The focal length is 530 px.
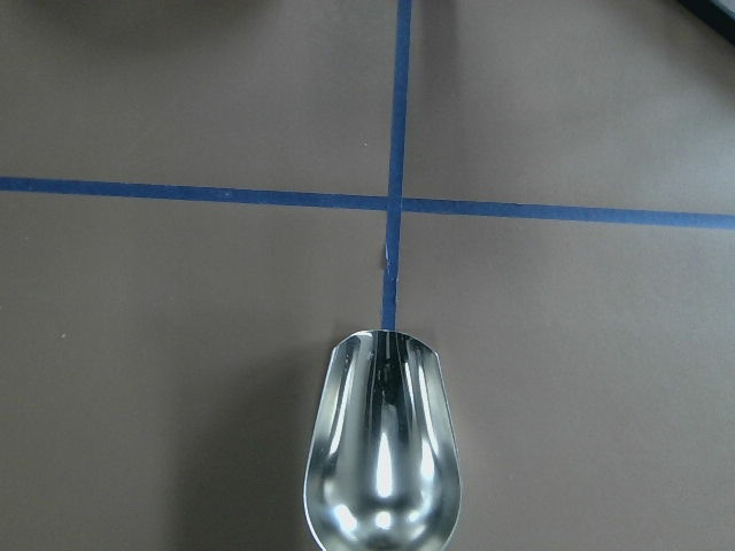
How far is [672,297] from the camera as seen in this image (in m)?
0.372

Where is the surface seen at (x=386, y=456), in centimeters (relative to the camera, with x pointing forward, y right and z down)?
(33.9, 1.1, 11.7)

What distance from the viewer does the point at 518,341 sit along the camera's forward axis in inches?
14.55

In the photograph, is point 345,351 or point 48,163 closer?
point 345,351

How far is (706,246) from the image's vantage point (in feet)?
1.229

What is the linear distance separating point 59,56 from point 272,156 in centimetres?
17.0

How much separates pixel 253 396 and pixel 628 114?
0.332 meters

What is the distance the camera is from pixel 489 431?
0.366 meters

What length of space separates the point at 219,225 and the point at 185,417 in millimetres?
135

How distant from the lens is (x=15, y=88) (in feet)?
1.239

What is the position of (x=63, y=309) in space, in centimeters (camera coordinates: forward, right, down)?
(36.9, -21.2, 2.5)

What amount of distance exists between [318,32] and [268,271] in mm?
176

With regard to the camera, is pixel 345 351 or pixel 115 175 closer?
pixel 345 351

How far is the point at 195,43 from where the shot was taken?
381 millimetres

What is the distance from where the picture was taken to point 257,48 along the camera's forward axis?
0.381 meters

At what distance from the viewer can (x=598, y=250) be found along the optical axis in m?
0.374

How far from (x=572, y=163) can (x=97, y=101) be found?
13.43 inches

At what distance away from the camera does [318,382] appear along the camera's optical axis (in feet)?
1.204

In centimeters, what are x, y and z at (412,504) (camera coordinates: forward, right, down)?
(33.4, 2.8, 14.5)

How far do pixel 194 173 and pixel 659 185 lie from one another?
33.0 centimetres
